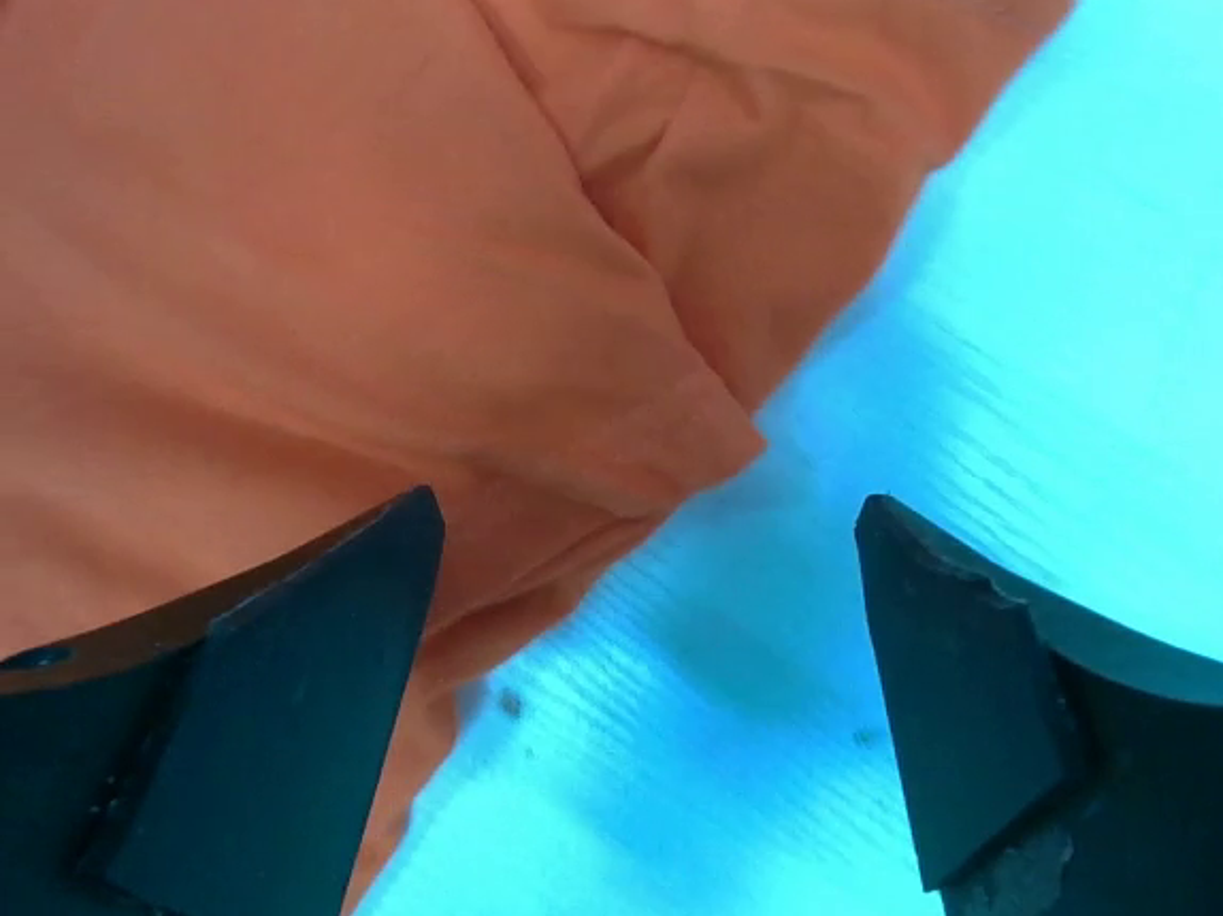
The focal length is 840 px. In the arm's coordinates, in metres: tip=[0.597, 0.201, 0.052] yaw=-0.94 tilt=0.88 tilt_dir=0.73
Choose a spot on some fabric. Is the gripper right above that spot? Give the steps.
Fabric: pixel (465, 197)
Where the gripper would land: (657, 506)
Offset right in the image ≈ -0.039 m
Offset up in the image ≈ 0.061 m
Image right, in the arm's axes = (cos(yaw), sin(yaw)) = (cos(-0.94), sin(-0.94)) = (0.590, -0.808)
Image up, in the arm's axes = (-sin(yaw), cos(yaw)) = (0.808, 0.590)
Move = offset right · image right + offset up · image up = -0.039 · (0.590, -0.808) + 0.061 · (0.808, 0.590) = (0.026, 0.068) m
Goal = tip + move = (0.597, 0.201) + (0.026, 0.068) = (0.623, 0.269) m
Distance to move = √(0.026² + 0.068²) = 0.073 m
Lined up (within 0.02 m)? 0.073 ≥ 0.02, so no
